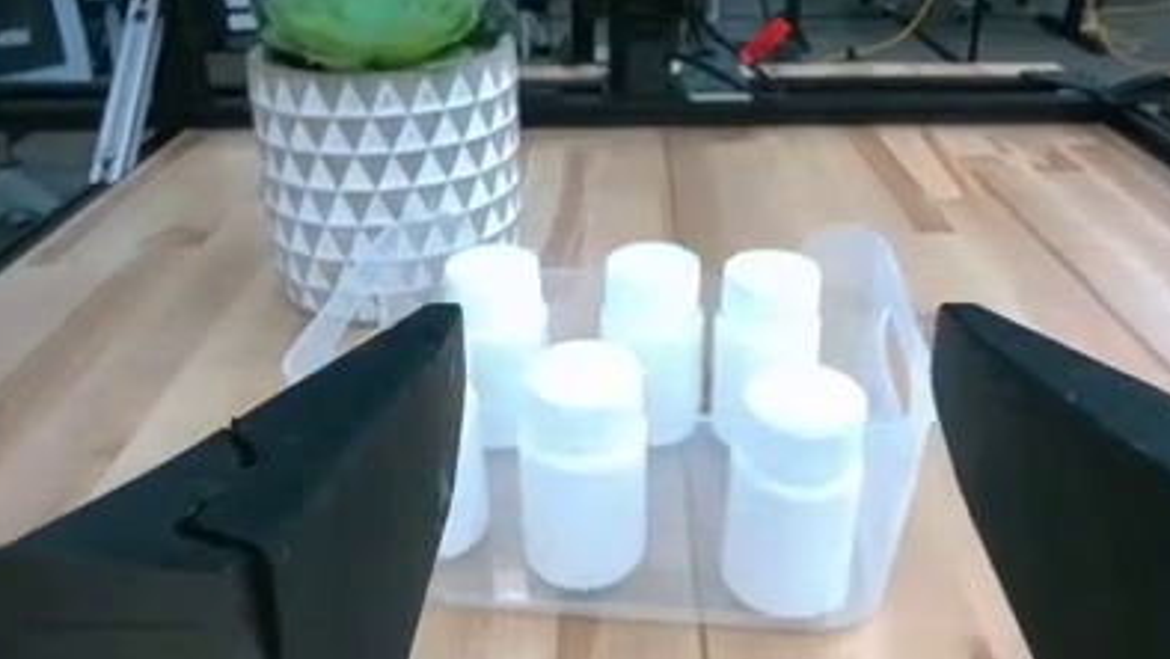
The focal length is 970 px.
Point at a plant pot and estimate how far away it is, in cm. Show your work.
Pixel: (387, 146)
Edge pixels: (263, 180), (518, 168)
Apparent size = sqrt((518 - 263)**2 + (180 - 168)**2) = 255 px
True size ~ 12.1 cm
Depth = focal length * true size / apparent size = 970 * 12.1 / 255 = 46.0 cm
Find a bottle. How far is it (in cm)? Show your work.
Pixel: (586, 431)
Edge pixels: (582, 342), (582, 589)
Apparent size = 589 - 342 = 247 px
True size ~ 7.2 cm
Depth = focal length * true size / apparent size = 970 * 7.2 / 247 = 28.3 cm
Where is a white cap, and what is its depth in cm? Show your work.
Pixel: (770, 280)
Edge pixels: (723, 287), (821, 287)
Apparent size = 821 - 723 = 98 px
True size ~ 3.4 cm
Depth = focal length * true size / apparent size = 970 * 3.4 / 98 = 33.7 cm
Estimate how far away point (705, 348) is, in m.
0.374
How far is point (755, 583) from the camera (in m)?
0.271
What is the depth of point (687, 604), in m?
0.293
